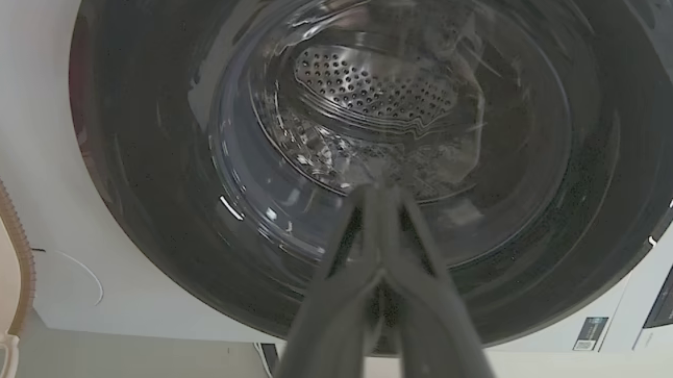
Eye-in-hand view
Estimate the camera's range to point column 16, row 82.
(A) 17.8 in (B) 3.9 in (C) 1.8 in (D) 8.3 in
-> A
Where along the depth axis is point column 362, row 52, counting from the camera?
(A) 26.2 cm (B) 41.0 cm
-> B
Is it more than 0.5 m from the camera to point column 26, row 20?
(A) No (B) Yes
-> A
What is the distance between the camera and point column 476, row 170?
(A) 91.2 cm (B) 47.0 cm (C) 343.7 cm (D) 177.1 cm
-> B
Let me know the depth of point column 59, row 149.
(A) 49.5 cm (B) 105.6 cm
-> A
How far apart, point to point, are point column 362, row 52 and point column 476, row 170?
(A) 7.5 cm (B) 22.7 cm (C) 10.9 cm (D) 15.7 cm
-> D
